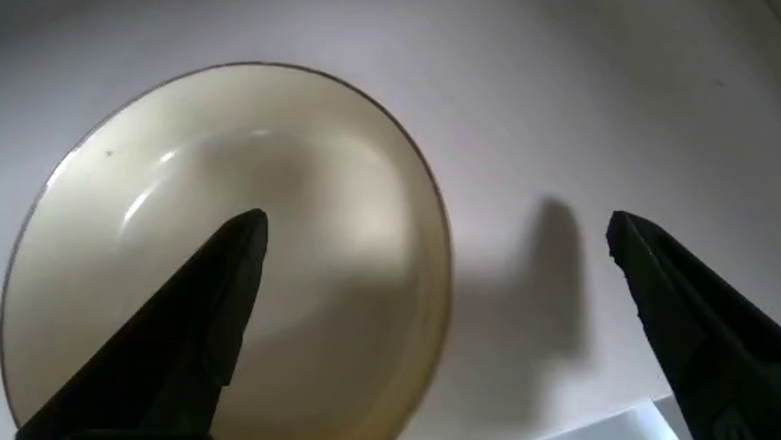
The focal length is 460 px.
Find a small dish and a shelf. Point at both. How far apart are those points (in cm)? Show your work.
Small dish: at (318, 263), depth: about 16.2 cm
Shelf: at (618, 110), depth: about 15.5 cm
Difference across the image: about 11.7 cm
Depth difference = 16.2 - 15.5 = 0.7 cm
Total distance = sqrt(difference across the image^2 + depth difference^2) = sqrt(11.7^2 + 0.7^2) = 11.7 cm
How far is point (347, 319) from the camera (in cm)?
15.7
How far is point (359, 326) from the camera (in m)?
0.156
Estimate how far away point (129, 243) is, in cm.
16.8
